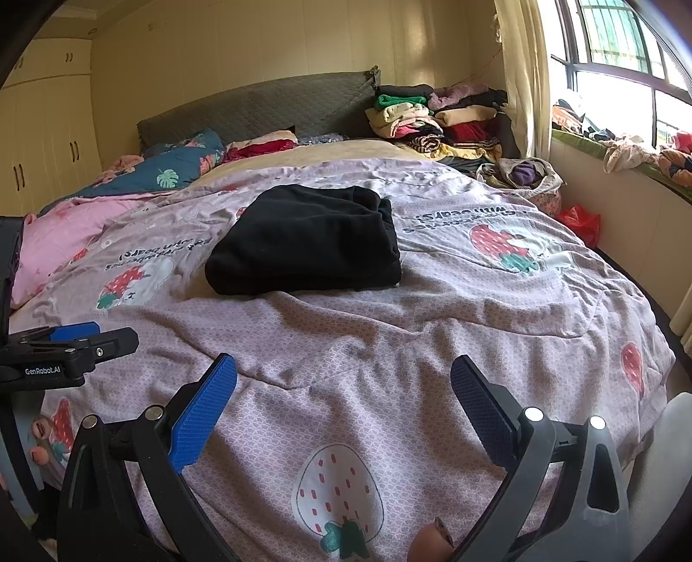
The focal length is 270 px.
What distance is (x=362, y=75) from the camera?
1683mm

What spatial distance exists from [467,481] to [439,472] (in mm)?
18

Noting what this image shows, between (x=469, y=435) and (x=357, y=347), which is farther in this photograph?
(x=357, y=347)

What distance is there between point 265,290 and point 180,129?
2.334 metres

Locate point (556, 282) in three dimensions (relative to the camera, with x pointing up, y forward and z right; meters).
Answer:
(0.001, 0.242, 0.255)

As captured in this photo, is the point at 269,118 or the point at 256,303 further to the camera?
the point at 269,118

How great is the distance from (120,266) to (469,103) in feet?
6.795

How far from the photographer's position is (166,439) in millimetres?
56

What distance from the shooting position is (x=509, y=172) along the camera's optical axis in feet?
3.938

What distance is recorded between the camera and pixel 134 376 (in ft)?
0.580

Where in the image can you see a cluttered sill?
(627, 151)

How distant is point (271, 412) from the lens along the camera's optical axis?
0.153 metres

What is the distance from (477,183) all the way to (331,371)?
57.1 centimetres

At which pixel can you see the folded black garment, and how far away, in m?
(307,242), 0.240 m

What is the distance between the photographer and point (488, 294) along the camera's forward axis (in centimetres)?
22.6

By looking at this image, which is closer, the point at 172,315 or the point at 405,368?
the point at 405,368

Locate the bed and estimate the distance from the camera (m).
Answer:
(346, 368), 0.180 m

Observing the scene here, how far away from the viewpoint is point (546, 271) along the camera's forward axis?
0.845ft

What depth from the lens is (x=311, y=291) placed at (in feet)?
0.820

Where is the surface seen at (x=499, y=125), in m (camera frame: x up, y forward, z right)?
(1.113, 1.373, 1.093)
